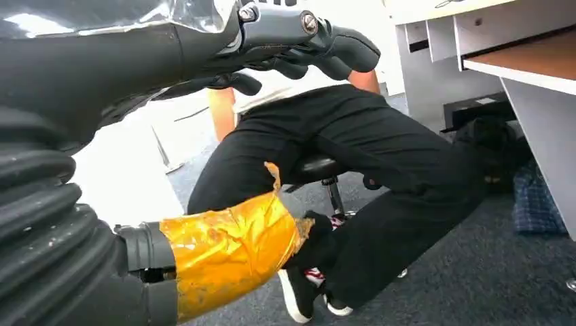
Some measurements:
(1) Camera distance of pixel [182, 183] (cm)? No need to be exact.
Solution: 237
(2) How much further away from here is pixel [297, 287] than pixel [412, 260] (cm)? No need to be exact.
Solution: 15
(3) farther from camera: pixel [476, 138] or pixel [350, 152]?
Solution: pixel [476, 138]
